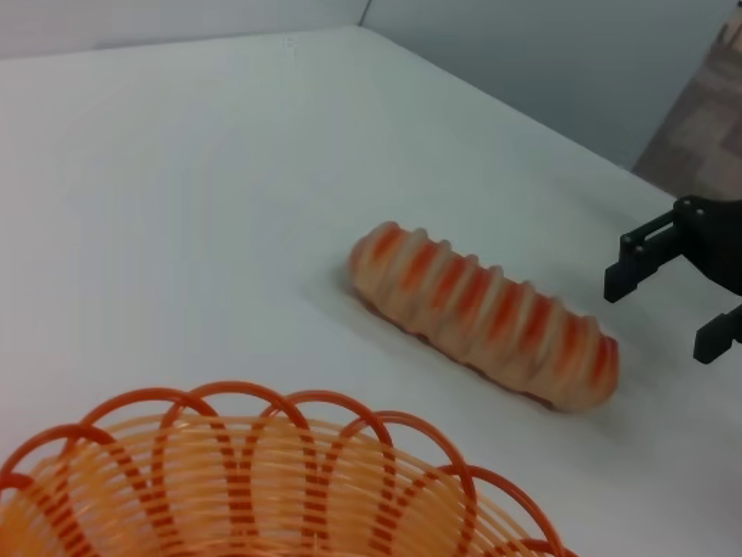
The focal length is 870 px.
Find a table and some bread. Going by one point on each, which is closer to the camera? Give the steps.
Table: pixel (315, 109), depth ≈ 64.3 cm
Bread: pixel (488, 317), depth ≈ 41.6 cm
Compare the depths: 41.6 < 64.3
Closer: bread
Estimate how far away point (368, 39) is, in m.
0.864
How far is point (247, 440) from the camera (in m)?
0.277
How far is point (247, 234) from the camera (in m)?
0.452
